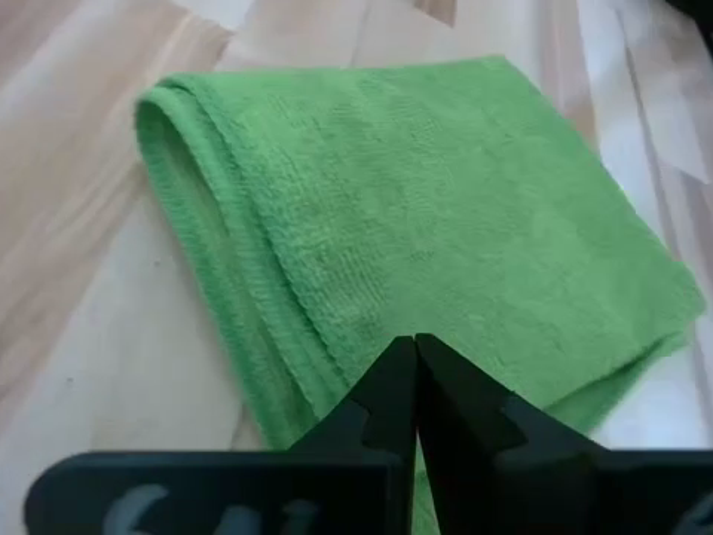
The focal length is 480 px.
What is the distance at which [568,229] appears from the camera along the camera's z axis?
6.91 inches

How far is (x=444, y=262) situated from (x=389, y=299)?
0.02 metres

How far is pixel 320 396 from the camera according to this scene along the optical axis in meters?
0.11

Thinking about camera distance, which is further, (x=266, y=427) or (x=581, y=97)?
(x=581, y=97)

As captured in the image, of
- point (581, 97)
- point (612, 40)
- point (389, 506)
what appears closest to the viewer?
point (389, 506)

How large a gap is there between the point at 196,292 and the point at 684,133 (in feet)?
1.02

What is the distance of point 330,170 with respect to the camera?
0.446 feet

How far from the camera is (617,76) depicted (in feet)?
0.96

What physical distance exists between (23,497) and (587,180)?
207 millimetres

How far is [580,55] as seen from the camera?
0.940ft

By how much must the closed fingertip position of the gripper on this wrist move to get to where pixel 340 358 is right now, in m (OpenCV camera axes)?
(-0.016, 0.002, 0.007)

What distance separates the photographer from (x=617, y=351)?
15.3 centimetres

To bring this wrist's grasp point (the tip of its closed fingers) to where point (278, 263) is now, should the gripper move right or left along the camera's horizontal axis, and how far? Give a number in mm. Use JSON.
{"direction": "left", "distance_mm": 32}

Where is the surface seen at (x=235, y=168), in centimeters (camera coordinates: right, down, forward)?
(-3.1, -2.5, 12.3)

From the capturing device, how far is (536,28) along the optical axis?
0.28 m

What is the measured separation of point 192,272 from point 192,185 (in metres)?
0.02

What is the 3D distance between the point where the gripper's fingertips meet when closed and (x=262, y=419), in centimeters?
3.8

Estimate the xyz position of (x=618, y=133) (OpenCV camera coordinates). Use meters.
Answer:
(0.143, -0.073, 0.258)

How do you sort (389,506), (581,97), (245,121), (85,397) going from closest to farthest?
(389,506) → (85,397) → (245,121) → (581,97)

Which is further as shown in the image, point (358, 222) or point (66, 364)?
point (358, 222)

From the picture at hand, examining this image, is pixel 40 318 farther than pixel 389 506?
Yes

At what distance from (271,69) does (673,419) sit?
194 millimetres

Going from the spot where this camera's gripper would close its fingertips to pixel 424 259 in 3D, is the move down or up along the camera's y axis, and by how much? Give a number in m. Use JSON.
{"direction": "up", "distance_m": 0.023}

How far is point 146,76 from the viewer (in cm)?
15.2

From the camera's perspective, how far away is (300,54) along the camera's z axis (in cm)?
18.5

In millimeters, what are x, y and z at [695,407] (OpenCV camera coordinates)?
(129, 53, 177)

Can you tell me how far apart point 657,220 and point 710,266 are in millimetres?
35
